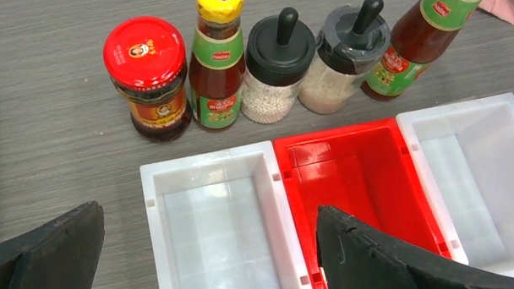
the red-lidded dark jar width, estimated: 60 mm
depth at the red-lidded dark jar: 290 mm
